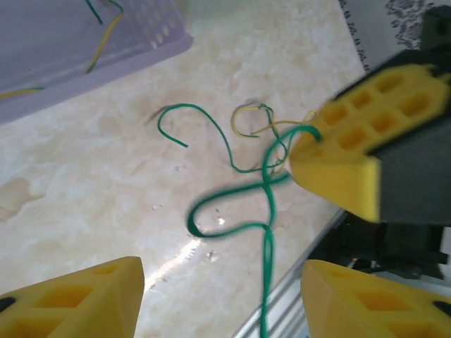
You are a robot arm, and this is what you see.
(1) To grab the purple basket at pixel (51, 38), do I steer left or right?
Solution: left
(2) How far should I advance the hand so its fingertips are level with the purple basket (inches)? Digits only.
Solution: 8.4
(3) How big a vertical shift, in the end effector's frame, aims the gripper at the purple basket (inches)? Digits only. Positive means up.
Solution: +2.8
